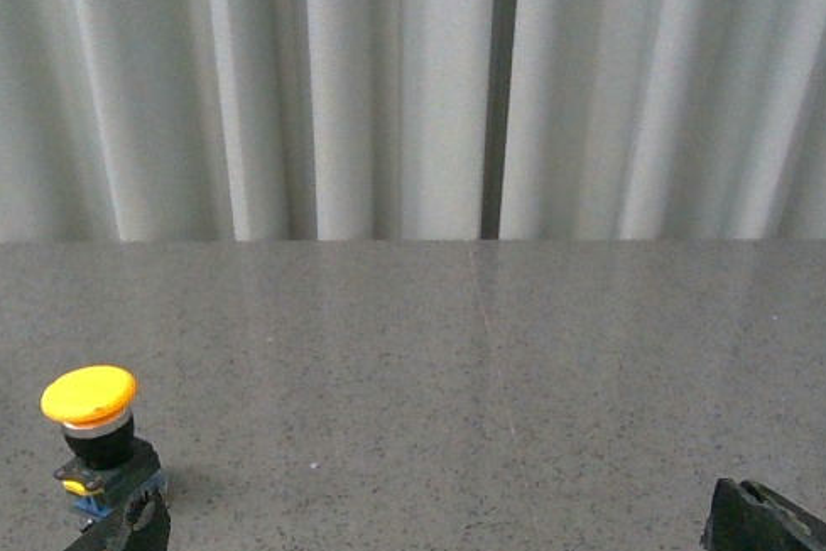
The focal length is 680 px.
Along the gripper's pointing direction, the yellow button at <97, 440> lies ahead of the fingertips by 15.5 centimetres.
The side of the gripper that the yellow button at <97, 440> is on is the left.
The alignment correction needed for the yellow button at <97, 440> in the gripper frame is 12.3 centimetres left and 10.7 centimetres down.
